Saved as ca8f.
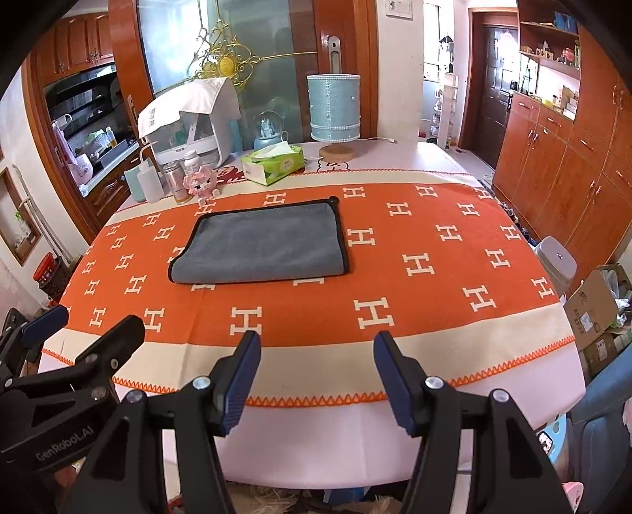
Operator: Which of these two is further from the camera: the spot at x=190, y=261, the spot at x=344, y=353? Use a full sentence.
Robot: Of the spot at x=190, y=261 and the spot at x=344, y=353, the more remote from the camera is the spot at x=190, y=261.
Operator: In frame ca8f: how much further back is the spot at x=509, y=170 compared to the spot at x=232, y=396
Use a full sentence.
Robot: The depth gap between the spot at x=232, y=396 and the farther spot at x=509, y=170 is 1.387 meters.
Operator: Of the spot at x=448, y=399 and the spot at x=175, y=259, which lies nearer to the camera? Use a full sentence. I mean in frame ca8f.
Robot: Between the spot at x=448, y=399 and the spot at x=175, y=259, the one more in the foreground is the spot at x=448, y=399.
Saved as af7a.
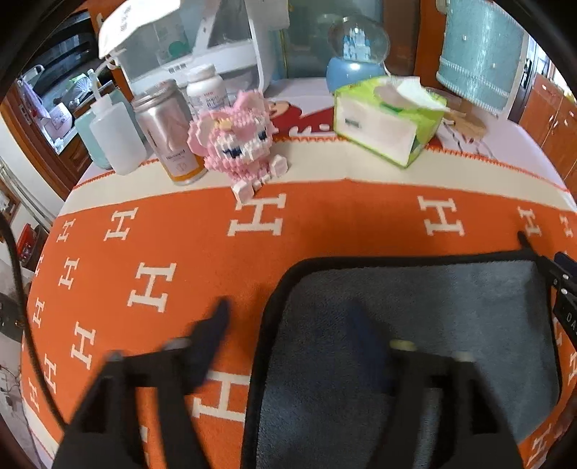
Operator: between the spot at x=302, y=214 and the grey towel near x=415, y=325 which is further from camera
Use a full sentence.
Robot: Comparing the spot at x=302, y=214 with the grey towel near x=415, y=325, the object at greater depth is the spot at x=302, y=214.
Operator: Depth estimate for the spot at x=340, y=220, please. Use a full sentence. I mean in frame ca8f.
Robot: The distance from the camera to the spot at x=340, y=220 is 0.447 meters.
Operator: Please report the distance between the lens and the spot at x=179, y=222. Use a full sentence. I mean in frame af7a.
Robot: In camera coordinates, the spot at x=179, y=222 has a depth of 0.198 meters.
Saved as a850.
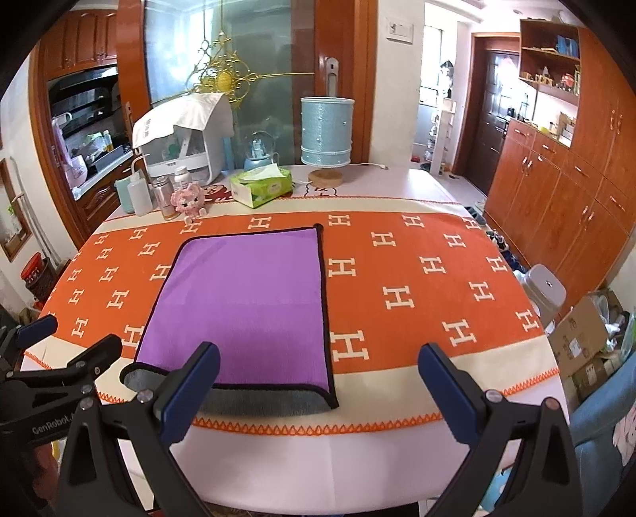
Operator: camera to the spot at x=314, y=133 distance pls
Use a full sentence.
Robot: Measured from the camera, the spot at x=314, y=133 is 0.536 meters away.
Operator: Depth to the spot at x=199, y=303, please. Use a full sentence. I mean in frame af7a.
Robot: From the lens, the spot at x=199, y=303 is about 0.156 meters away.
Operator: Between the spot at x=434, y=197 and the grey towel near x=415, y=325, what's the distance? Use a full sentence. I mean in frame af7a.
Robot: The grey towel near x=415, y=325 lies at a distance from the spot at x=434, y=197 of about 0.133 meters.
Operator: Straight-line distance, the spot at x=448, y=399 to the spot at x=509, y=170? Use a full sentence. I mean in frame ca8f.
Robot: The direct distance between the spot at x=448, y=399 and the spot at x=509, y=170 works out to 2.347 meters.
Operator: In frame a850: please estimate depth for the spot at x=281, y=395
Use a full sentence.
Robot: The picture puts the spot at x=281, y=395 at a depth of 0.242 meters.
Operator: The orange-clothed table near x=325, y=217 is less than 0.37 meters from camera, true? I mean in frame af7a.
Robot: Yes
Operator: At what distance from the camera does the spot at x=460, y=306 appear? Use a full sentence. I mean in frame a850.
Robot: In camera coordinates, the spot at x=460, y=306 has a depth of 0.355 meters.
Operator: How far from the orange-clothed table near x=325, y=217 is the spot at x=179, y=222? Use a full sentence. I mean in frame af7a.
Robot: The straight-line distance between the spot at x=179, y=222 and the orange-clothed table near x=325, y=217 is 0.138 meters.
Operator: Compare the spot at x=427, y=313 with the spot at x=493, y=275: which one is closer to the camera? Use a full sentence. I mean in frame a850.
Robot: The nearer to the camera, of the spot at x=427, y=313 and the spot at x=493, y=275, is the spot at x=427, y=313.
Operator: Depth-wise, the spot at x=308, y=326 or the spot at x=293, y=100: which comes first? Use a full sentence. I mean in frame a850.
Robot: Depth-wise, of the spot at x=308, y=326 and the spot at x=293, y=100, the nearer is the spot at x=308, y=326.
